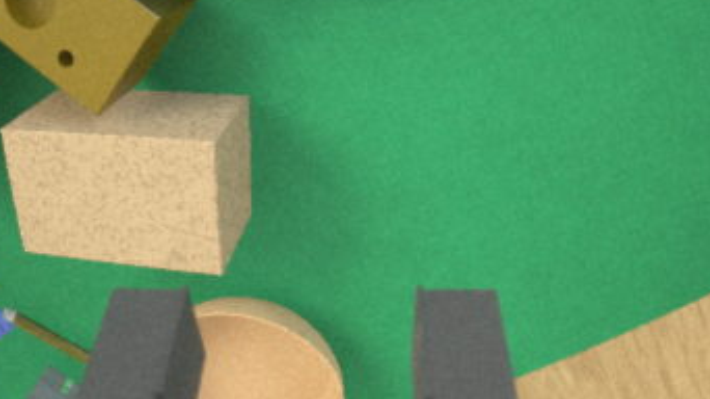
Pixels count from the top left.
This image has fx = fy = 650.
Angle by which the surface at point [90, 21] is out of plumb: 90°
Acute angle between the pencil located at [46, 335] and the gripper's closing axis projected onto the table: 30°
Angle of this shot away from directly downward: 28°
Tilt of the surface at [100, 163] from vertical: 90°
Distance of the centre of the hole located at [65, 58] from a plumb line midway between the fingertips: 13 cm
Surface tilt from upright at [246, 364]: 90°
